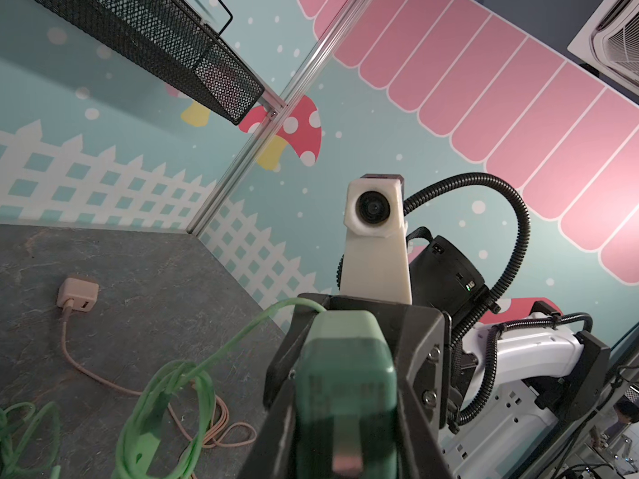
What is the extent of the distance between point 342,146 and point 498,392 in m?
0.634

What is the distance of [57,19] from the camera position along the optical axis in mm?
440

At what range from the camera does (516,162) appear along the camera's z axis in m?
0.684

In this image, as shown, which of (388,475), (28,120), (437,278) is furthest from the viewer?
(28,120)

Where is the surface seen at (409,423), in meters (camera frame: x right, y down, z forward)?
(0.022, 0.042, 0.074)

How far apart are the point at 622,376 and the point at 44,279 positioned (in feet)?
3.425

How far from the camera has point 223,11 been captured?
22.56 inches

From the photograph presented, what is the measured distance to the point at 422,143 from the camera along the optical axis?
0.758 m

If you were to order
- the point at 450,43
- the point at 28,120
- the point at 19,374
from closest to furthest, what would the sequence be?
the point at 19,374, the point at 28,120, the point at 450,43

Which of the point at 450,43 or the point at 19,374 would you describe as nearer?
the point at 19,374

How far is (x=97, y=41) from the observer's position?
0.489 meters

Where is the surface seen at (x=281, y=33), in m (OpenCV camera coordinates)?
(-0.088, -0.465, 0.721)

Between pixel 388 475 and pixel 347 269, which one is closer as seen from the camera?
pixel 388 475

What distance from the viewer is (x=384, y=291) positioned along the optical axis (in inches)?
7.46

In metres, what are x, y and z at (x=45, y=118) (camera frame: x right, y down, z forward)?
(-0.424, -0.178, 0.505)

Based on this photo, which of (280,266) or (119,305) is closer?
(119,305)

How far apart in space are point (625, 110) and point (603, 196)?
0.187m

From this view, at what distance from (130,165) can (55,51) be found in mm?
235

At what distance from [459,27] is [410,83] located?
17.5 cm

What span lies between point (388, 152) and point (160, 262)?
1.961ft

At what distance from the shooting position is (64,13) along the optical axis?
0.300m

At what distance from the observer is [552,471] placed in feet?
2.058

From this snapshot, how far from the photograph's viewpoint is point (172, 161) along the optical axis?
0.744 m
